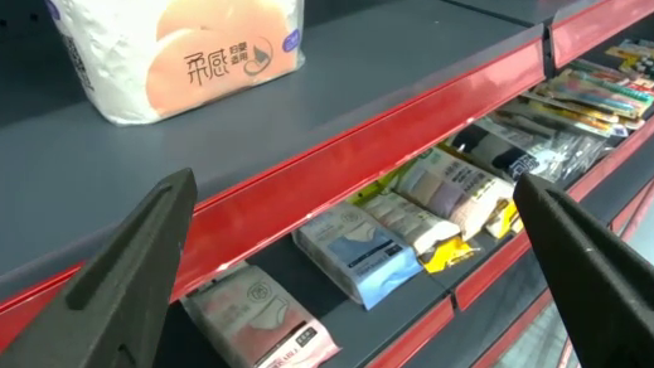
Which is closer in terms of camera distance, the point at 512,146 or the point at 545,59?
the point at 545,59

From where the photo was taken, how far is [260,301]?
0.62 m

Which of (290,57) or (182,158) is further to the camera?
(290,57)

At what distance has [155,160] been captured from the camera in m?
0.24

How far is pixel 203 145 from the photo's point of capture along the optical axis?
10.02 inches

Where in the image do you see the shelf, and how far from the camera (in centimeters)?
(340, 90), 30.2 centimeters

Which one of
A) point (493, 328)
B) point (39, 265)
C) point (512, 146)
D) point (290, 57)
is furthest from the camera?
point (493, 328)

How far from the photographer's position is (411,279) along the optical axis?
2.249 feet

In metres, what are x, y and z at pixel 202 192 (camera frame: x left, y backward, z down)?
(0.068, -0.224, 0.004)

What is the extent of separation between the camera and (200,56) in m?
0.27

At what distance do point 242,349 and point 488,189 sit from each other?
1.607 ft

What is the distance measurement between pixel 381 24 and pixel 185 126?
22.9 centimetres

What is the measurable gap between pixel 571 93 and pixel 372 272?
0.79 m

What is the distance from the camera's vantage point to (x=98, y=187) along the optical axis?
0.23 metres

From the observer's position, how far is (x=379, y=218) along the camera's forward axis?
74.8 cm

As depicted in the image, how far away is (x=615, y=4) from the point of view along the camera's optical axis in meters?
0.46

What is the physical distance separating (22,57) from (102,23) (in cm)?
19.2

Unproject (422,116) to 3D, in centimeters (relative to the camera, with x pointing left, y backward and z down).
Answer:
(-7.1, -31.1, -5.0)
